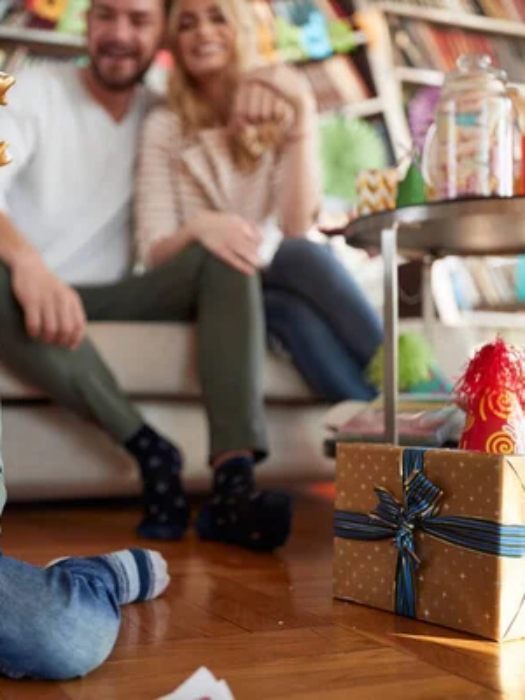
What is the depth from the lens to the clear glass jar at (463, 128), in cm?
121.7
